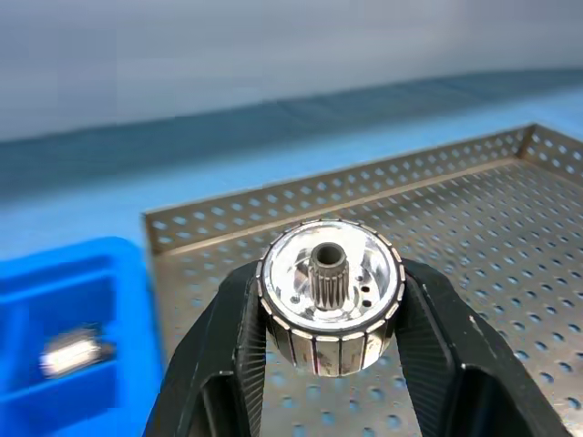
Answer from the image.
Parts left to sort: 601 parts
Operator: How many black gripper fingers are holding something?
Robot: Two.
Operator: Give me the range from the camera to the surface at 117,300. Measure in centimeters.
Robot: 19.1
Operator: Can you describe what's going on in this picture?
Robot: Two black gripper fingers are holding a shiny, round metal part with a small toothed shaft at its centre. Behind it is a metal tray full of small holes, and to the left is a bright blue plastic bin with a blurry metallic piece inside. Everything sits on a blue surface in front of a pale background.
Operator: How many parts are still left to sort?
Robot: 601 parts.
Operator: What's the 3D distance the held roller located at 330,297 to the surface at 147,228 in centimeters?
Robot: 23.6
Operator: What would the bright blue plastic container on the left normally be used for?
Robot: It is normally used for holding and sorting small parts.
